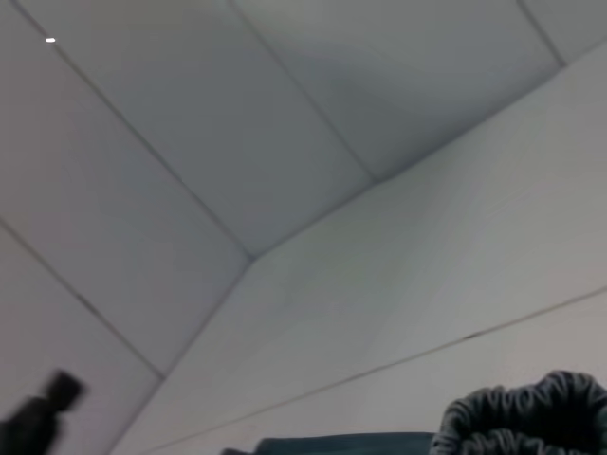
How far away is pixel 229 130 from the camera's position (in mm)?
1150

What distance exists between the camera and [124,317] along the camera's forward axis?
1.063 metres

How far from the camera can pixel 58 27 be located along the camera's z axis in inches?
45.10

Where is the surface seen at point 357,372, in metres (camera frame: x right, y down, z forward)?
(0.049, 0.145, 0.581)

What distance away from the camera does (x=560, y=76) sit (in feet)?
2.825

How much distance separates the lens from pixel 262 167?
117.2 centimetres

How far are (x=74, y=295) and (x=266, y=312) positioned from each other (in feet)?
1.137

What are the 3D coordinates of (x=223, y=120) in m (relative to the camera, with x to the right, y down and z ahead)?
(-0.170, -0.215, 1.143)

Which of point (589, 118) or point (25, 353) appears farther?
point (25, 353)

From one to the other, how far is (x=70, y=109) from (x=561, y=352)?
1.047 m

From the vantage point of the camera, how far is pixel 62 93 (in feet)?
3.787

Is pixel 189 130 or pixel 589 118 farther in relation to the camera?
pixel 189 130

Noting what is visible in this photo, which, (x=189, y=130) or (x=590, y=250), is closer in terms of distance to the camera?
(x=590, y=250)

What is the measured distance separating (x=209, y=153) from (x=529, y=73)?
0.638 metres

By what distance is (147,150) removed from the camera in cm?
124.8

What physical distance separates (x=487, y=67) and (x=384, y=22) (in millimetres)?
176

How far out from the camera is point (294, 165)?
3.736 feet
